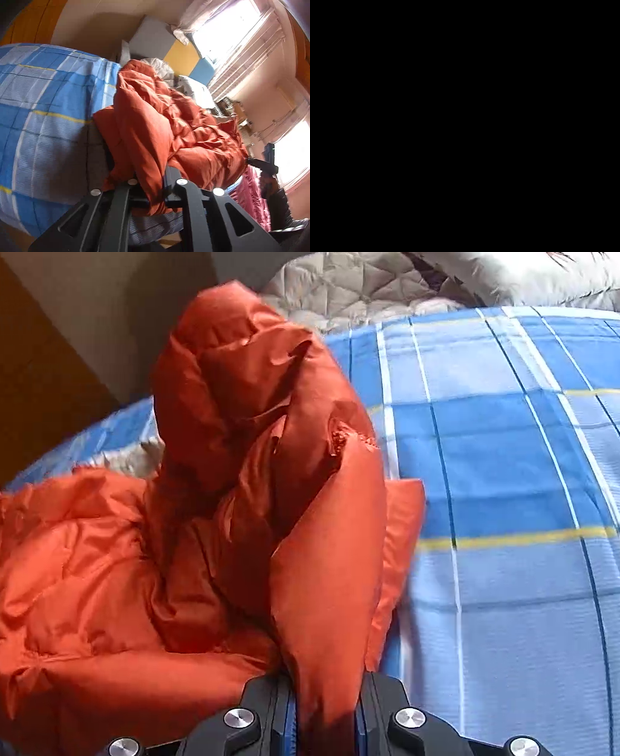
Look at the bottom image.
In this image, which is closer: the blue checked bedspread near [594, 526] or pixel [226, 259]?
blue checked bedspread near [594, 526]
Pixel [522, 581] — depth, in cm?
20.9
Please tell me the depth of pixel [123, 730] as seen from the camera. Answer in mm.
118
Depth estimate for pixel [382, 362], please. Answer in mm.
395
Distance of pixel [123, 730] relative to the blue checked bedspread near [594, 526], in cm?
30.4
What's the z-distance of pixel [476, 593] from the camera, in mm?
216
